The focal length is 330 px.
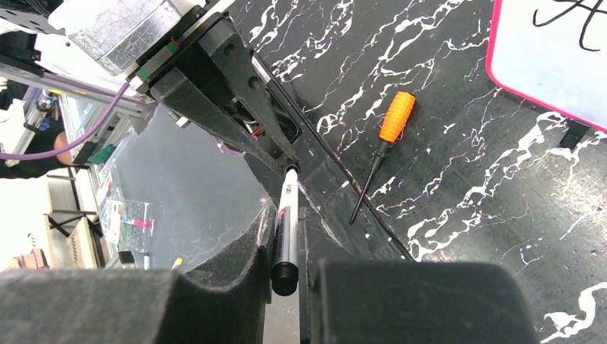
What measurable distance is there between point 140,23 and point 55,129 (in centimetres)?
129.8

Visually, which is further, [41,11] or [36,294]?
[41,11]

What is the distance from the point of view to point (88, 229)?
206.6cm

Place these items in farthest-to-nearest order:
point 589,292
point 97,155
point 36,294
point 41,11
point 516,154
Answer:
point 97,155
point 516,154
point 589,292
point 41,11
point 36,294

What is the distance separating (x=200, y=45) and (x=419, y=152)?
0.299 metres

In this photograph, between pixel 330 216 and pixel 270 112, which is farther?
pixel 330 216

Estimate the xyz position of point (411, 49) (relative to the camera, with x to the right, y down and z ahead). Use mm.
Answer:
(143, -161, 431)

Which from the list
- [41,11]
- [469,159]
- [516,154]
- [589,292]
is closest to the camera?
[41,11]

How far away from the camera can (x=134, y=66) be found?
18.8cm

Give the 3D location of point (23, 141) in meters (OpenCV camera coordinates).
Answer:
(-0.958, -0.103, 1.113)

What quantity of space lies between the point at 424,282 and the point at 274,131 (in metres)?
0.218

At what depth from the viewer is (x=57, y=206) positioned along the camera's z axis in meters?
2.198

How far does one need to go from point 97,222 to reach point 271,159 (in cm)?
235.4

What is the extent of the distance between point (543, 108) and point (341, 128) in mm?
239

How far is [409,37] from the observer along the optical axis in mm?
436

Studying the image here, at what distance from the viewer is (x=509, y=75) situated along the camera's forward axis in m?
0.327

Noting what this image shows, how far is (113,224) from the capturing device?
2.399ft

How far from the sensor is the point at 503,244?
1.117 feet

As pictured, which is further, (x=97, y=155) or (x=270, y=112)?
(x=97, y=155)

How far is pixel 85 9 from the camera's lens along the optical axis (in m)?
0.128

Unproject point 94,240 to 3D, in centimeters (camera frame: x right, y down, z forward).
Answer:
(-131.0, 42.7, 204.3)

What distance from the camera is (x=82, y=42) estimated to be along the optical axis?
0.131 m

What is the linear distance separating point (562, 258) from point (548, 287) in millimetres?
31
